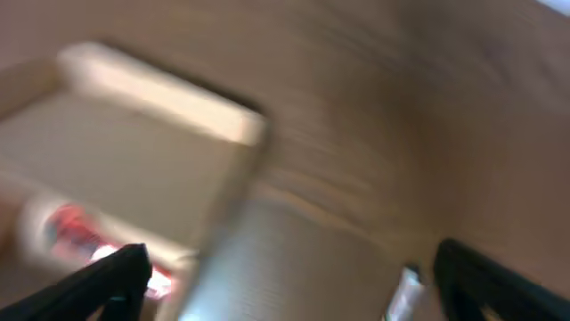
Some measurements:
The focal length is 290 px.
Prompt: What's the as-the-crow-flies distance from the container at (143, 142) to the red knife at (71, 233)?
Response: My estimate is 5 inches.

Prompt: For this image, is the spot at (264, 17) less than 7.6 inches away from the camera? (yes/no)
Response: No

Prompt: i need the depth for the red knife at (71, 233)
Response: Close to 12 inches.

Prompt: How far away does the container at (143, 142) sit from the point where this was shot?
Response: Close to 12 inches.

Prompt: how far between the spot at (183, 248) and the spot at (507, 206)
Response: About 15 inches apart.

